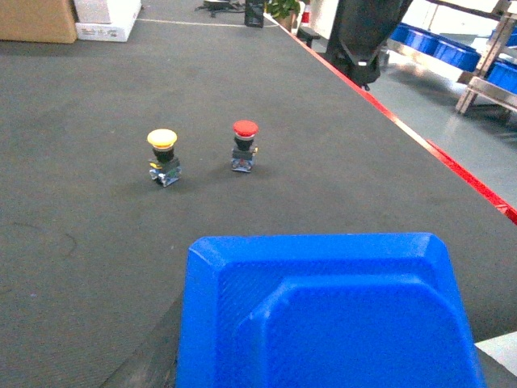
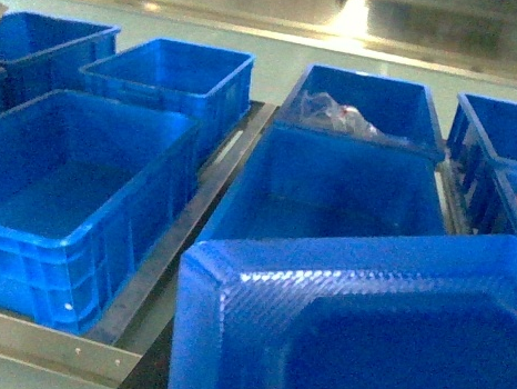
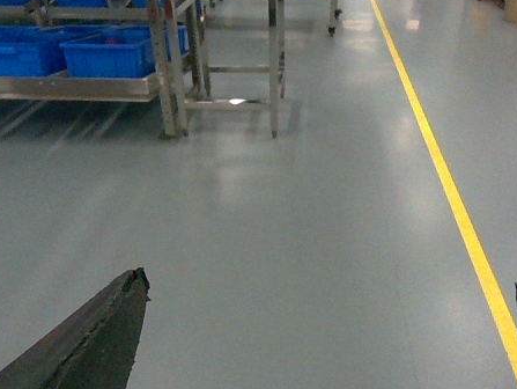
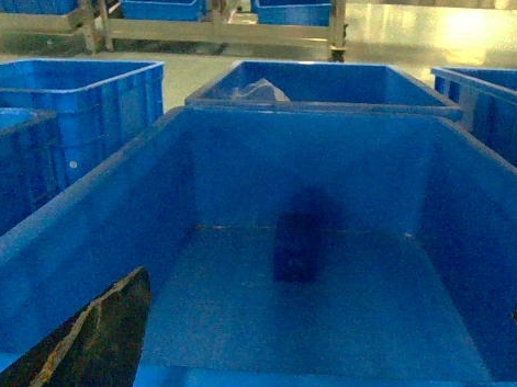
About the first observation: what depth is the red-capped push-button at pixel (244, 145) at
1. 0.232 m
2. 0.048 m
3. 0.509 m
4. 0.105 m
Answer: 3
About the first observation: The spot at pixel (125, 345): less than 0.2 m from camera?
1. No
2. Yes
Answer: 1
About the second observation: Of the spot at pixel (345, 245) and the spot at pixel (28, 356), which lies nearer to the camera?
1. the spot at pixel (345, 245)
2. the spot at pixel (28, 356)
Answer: 1
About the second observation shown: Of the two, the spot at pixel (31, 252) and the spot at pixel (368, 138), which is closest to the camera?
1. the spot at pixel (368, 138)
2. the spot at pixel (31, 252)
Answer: 2
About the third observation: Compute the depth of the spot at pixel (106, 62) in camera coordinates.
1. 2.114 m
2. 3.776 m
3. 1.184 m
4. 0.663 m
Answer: 1
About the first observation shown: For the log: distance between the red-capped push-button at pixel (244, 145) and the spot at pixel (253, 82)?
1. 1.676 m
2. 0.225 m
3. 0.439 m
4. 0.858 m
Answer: 3
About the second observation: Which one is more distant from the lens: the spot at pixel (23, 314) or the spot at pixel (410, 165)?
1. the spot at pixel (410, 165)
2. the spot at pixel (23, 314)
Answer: 1
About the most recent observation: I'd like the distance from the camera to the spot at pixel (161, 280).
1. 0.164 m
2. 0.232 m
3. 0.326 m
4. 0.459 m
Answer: 4
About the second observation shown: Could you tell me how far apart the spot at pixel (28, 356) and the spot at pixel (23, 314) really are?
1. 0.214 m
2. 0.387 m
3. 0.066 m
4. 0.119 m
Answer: 3
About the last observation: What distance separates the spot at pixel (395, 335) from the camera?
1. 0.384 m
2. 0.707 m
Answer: 1
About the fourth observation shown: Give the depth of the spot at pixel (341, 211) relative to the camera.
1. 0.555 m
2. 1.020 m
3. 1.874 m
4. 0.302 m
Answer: 1
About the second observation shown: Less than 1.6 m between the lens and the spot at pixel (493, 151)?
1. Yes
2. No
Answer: 1
